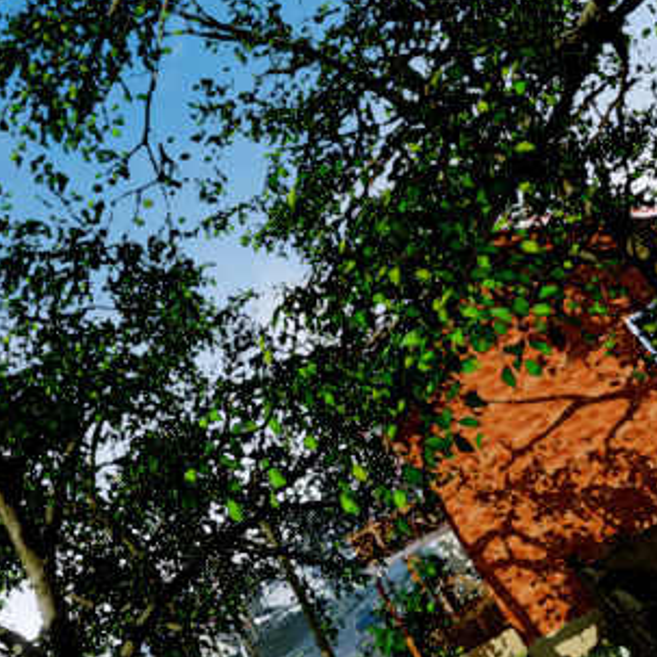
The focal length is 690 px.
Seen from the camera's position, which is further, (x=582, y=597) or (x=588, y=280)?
(x=588, y=280)

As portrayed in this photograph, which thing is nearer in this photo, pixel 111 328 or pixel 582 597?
pixel 111 328

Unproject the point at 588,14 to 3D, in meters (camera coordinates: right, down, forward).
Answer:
(2.71, -3.41, 7.68)

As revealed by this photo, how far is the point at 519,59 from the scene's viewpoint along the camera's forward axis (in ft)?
36.9

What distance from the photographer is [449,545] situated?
3881 centimetres

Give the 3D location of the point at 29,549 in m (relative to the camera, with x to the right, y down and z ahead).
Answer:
(-5.15, 3.73, 11.54)

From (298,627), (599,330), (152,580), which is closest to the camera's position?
(599,330)

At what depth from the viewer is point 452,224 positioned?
5.46m

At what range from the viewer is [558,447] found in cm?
1879

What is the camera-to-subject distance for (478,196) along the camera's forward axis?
545cm

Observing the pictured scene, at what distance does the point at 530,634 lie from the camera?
18.1 m

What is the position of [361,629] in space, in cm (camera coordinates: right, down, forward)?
(161, 1983, 4959)

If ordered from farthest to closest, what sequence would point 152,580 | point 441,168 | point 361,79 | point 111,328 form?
1. point 152,580
2. point 361,79
3. point 111,328
4. point 441,168

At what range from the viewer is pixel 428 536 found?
851 inches

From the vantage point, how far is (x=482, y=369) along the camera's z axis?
1945cm

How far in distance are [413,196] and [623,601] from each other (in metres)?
6.80

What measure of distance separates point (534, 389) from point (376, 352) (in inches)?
235

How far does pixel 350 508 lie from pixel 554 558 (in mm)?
15109

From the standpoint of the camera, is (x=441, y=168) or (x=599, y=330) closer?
(x=441, y=168)

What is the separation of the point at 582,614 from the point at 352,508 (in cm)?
1533

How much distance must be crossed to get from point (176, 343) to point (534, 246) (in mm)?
14976

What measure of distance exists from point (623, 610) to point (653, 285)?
475cm

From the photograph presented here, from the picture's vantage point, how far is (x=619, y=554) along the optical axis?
13.1 m
